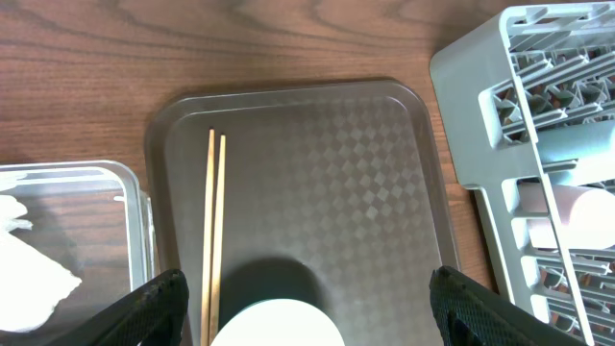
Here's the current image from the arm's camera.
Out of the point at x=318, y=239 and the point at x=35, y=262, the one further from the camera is the point at x=318, y=239.
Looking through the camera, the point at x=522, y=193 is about 32 centimeters away.
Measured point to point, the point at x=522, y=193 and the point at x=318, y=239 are 21 centimeters apart.
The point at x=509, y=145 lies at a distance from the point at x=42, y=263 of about 42 centimeters.
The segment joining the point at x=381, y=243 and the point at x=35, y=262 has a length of 30 centimeters.
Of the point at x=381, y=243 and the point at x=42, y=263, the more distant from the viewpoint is the point at x=381, y=243.
